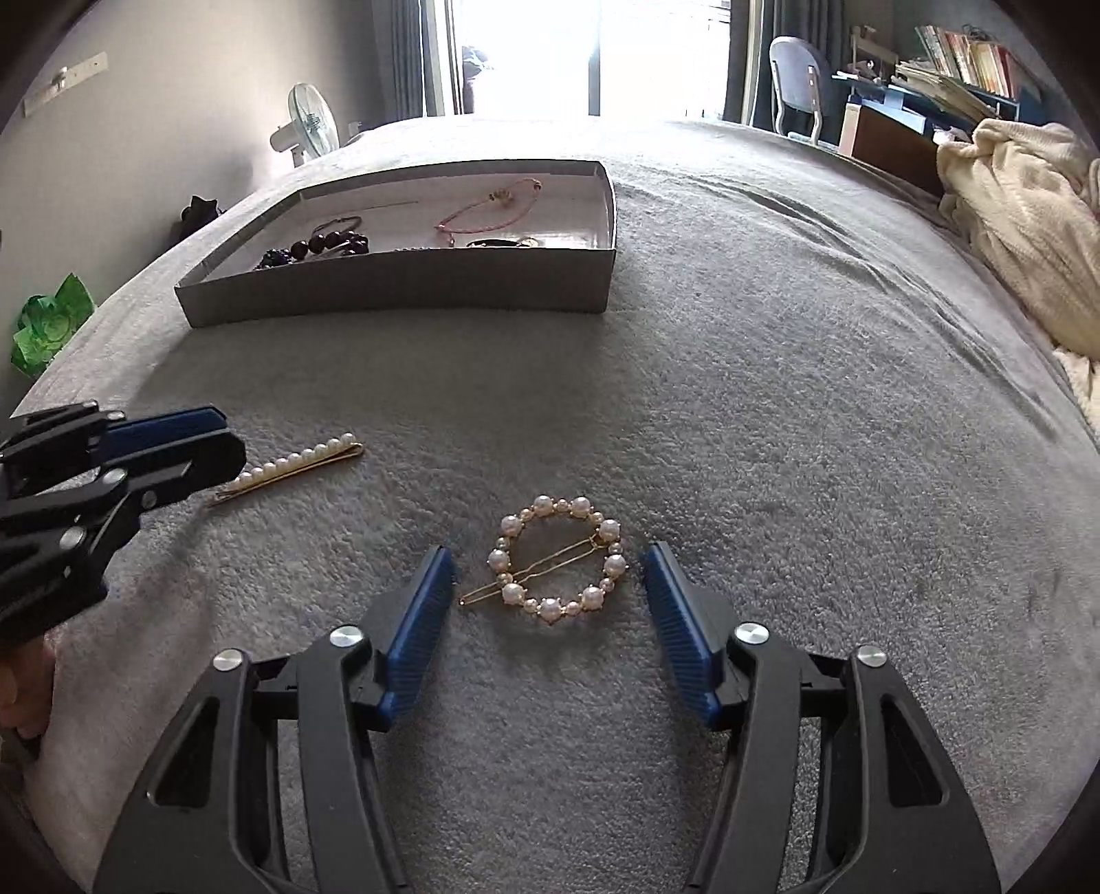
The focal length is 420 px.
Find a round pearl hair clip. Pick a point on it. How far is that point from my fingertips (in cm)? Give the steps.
Where the fingertips would meet: pixel (548, 567), depth ≈ 12.9 cm
Round pearl hair clip: pixel (605, 535), depth ≈ 12.0 cm
Ahead = object depth − fingertip depth = 12.0 − 12.9 = -0.9 cm
Right of the fingertips ≈ 1.6 cm
Down from the fingertips ≈ -1.2 cm
Straight-line distance = √(ahead² + right² + down²) = √((-0.9)² + 1.6² + (-1.2)²) = 2.2 cm
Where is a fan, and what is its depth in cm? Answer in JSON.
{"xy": [311, 135], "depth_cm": 113.7}
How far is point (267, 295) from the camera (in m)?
0.20
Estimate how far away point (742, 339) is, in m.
0.18
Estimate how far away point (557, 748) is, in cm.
8.5
